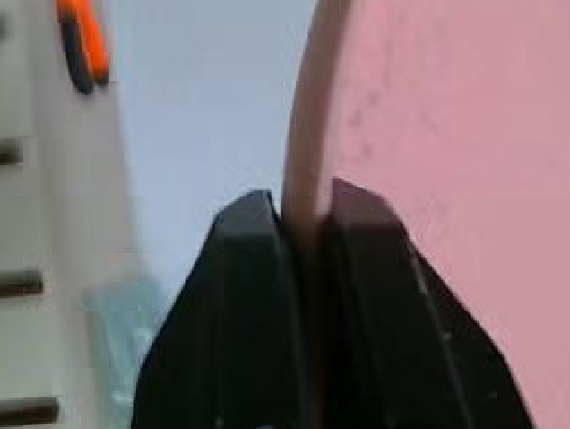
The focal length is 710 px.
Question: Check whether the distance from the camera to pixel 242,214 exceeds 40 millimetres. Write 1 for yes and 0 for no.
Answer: 1

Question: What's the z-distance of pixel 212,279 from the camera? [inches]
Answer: 2.9 inches

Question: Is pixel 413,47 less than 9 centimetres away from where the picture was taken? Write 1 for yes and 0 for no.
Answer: 0

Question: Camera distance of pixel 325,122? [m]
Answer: 0.079 metres

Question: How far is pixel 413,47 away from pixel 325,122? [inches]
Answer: 1.8 inches

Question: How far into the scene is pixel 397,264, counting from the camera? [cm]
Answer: 7.7 centimetres

